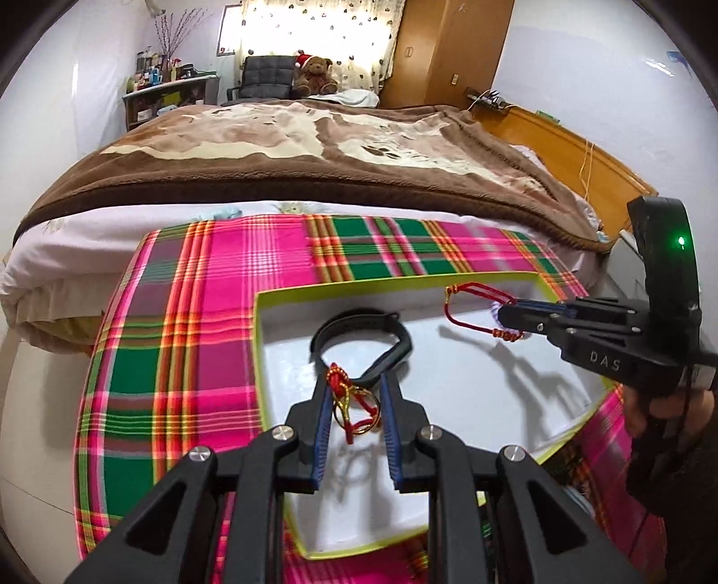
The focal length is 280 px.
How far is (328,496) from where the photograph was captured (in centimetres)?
11.9

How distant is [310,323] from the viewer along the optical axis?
187mm

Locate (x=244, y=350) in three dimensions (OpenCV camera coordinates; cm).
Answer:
(-7.3, 2.8, 17.1)

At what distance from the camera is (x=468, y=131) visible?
1192mm

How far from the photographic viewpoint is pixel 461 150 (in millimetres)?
1086

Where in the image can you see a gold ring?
[352, 407]

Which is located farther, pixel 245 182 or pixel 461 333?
pixel 245 182

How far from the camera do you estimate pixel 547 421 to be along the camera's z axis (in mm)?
167

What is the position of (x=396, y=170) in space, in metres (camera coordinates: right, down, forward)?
(0.097, -0.325, 0.589)

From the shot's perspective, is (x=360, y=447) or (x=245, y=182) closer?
(x=360, y=447)

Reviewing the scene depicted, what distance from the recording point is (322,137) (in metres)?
0.81

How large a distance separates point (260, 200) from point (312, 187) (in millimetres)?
84

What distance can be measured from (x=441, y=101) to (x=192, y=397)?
2.12 metres

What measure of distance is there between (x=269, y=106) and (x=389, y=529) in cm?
161.5

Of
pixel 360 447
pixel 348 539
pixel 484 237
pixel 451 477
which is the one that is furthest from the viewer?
pixel 484 237

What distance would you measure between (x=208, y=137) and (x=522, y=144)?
164.4cm

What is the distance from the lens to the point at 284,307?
175 millimetres

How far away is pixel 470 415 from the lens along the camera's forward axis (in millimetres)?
164
